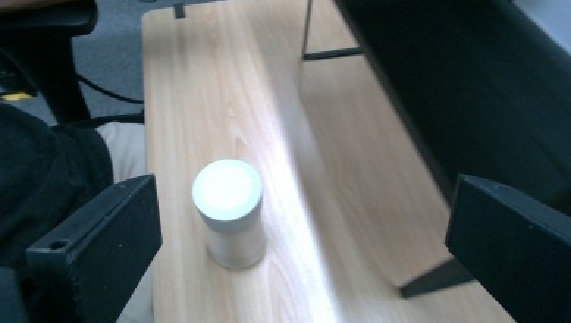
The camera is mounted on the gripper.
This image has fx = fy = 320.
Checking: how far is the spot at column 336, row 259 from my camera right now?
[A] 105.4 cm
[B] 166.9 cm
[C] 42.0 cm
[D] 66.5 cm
C
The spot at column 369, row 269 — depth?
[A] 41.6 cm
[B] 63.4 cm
A
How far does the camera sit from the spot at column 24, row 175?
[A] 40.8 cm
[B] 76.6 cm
A
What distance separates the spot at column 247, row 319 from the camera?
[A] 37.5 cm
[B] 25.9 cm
A
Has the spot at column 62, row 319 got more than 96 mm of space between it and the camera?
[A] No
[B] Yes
A
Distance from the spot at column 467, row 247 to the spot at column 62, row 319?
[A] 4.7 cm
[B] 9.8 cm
B
